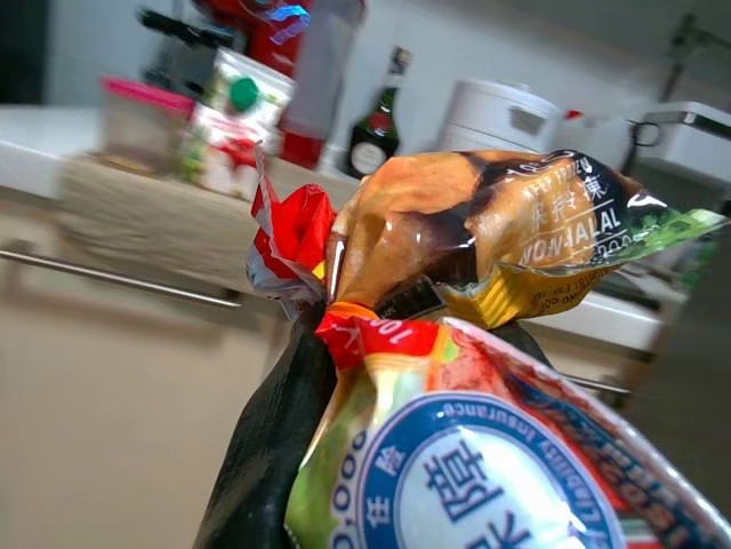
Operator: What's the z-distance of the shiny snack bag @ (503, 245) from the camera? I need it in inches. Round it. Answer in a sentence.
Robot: The depth is 3 inches.
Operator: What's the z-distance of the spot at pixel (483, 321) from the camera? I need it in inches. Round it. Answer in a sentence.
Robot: The depth is 3 inches.
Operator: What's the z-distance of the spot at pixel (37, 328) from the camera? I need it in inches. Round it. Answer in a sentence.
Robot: The depth is 16 inches.
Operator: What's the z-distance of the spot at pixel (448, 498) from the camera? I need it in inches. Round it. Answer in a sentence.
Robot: The depth is 2 inches.
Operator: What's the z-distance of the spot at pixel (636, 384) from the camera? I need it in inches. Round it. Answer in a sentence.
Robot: The depth is 19 inches.
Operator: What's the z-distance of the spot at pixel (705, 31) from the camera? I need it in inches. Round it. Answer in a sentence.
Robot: The depth is 36 inches.
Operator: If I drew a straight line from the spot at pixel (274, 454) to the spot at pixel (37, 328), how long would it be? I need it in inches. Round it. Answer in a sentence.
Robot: That's roughly 18 inches.
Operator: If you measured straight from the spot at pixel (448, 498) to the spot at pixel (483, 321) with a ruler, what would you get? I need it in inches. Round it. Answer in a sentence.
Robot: I get 1 inch.
